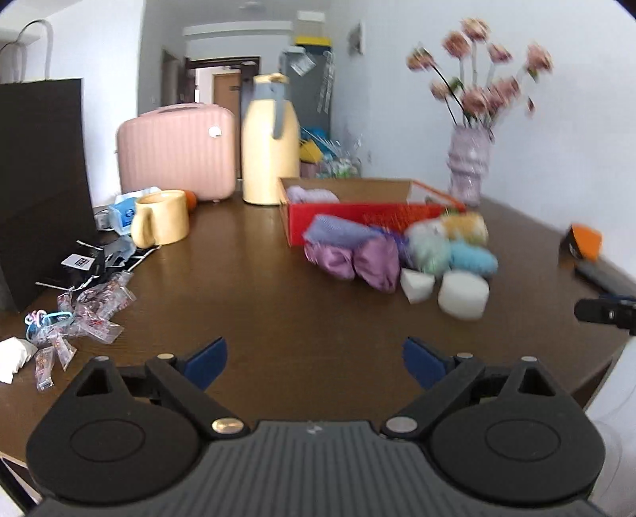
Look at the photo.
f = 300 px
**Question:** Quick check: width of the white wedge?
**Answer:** The breadth of the white wedge is about 1.6 inches.

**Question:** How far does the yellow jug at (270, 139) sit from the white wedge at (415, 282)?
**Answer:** The 3D distance between the white wedge and the yellow jug comes to 18.1 inches.

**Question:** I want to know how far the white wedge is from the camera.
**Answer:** The z-distance from the camera to the white wedge is 13.3 inches.

